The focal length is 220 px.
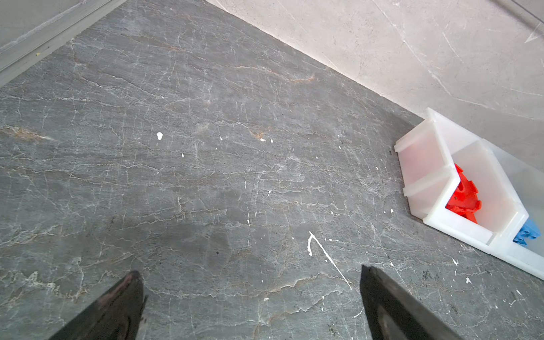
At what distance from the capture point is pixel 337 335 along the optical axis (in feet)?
0.74

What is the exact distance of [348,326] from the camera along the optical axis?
0.23 metres

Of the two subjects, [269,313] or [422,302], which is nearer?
[269,313]

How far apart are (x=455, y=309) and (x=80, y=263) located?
1.354ft

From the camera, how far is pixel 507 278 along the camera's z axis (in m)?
0.39

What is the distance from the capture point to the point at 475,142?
0.41 metres

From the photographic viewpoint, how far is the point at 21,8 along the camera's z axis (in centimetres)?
26.2

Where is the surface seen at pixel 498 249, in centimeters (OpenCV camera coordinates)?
(31.8, 10.5, 34.8)

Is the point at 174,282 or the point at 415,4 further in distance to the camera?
the point at 415,4

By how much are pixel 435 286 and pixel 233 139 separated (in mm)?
315

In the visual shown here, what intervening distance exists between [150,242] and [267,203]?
4.90 inches

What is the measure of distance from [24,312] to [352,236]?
304mm

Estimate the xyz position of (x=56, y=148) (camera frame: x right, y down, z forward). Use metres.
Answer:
(-0.201, -0.019, 0.194)

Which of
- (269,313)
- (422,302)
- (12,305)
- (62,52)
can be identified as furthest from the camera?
(422,302)

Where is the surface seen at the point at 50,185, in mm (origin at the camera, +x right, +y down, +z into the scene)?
(-190, 13, 179)

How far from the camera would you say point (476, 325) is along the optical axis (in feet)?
1.01

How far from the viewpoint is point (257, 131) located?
0.31 m

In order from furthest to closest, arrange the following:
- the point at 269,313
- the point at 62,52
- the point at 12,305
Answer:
the point at 62,52
the point at 269,313
the point at 12,305

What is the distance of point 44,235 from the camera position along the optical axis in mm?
164

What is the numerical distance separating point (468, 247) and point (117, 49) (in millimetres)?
585

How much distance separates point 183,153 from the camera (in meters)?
0.25

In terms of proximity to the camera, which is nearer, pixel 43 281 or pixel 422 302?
pixel 43 281

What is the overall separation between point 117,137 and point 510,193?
1.711 ft
